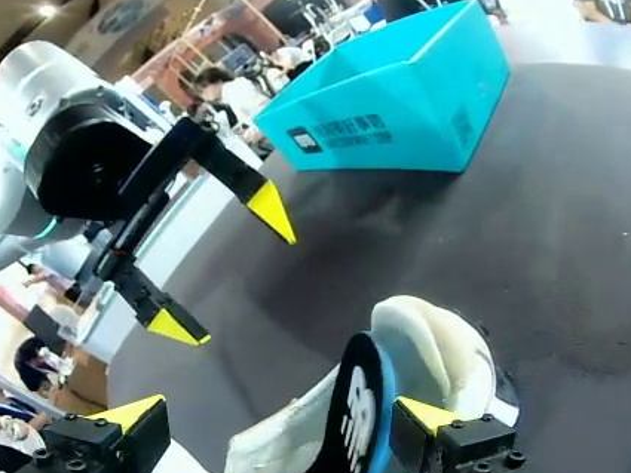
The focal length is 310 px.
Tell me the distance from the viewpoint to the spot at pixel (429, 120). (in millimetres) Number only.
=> 308
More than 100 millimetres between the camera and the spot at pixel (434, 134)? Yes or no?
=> Yes
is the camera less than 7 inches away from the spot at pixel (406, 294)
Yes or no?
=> No
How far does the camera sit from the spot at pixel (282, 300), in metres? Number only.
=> 0.38
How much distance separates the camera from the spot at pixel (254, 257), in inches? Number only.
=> 19
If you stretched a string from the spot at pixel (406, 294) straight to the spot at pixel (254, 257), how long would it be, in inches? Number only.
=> 11
